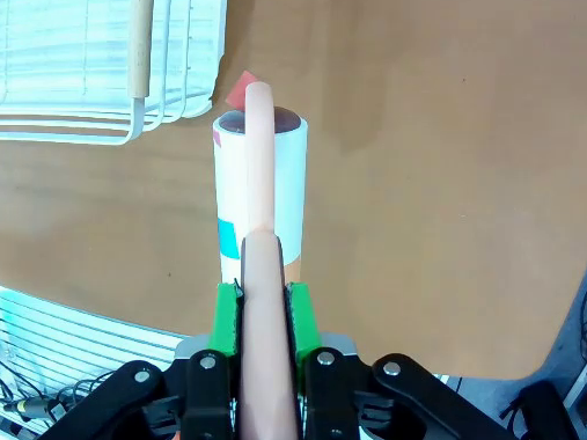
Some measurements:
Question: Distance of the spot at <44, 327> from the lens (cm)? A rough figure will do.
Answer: 65 cm

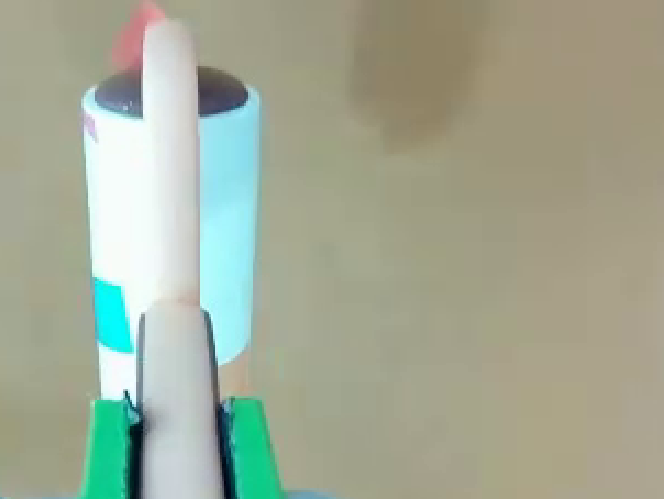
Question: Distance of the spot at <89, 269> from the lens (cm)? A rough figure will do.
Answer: 44 cm

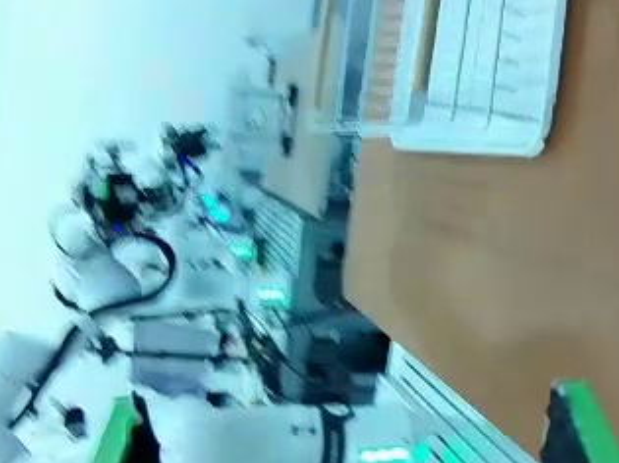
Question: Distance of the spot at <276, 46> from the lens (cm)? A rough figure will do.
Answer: 574 cm

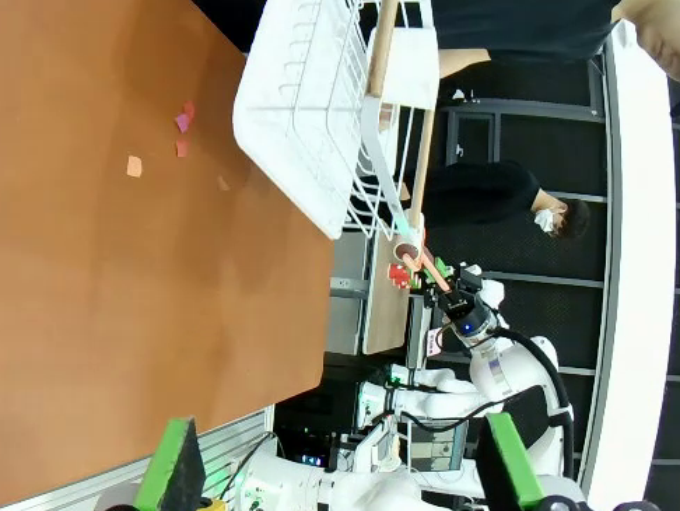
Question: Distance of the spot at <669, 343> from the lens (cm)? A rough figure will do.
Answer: 309 cm

